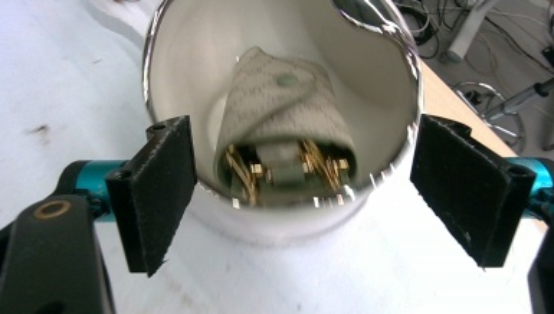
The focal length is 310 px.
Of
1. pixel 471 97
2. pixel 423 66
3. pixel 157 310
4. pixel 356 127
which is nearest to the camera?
pixel 356 127

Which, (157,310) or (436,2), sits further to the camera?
(436,2)

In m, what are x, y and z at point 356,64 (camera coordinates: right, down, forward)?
(0.037, -0.044, 0.147)

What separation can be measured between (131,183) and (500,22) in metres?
1.971

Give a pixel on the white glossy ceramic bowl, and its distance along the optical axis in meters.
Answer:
(182, 45), 0.151 meters

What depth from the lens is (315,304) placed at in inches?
7.59

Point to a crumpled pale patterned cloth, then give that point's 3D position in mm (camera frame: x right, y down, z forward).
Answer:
[284, 102], at (3, -24, 137)

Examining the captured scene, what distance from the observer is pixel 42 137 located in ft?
0.605

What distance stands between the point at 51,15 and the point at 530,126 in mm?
1578

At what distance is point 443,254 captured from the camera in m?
0.232

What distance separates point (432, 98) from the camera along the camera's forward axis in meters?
0.314

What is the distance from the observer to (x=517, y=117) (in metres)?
1.237

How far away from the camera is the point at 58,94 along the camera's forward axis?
0.196 meters

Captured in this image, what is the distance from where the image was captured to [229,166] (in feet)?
0.433

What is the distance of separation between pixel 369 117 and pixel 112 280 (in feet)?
0.512

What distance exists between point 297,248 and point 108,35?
0.199 m

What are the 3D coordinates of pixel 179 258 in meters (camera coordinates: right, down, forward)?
(-0.056, 0.058, 0.180)

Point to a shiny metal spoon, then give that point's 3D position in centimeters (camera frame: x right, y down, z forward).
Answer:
(363, 2), at (3.8, -6.7, 13.4)

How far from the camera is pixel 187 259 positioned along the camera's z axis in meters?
0.181

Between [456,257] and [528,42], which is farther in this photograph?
[528,42]
